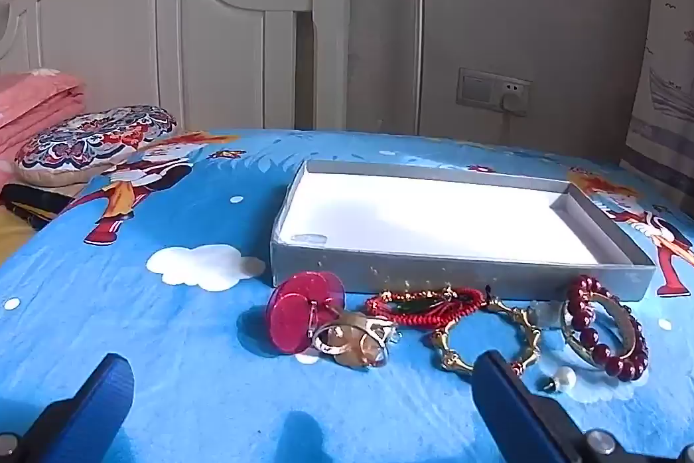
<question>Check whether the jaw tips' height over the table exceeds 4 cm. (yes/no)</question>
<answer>yes</answer>
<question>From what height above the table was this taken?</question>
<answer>16.0 cm</answer>
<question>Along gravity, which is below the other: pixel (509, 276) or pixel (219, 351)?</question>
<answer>pixel (219, 351)</answer>
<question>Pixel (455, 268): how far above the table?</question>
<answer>2.6 cm</answer>
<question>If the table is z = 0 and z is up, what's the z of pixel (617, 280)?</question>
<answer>2.1 cm</answer>
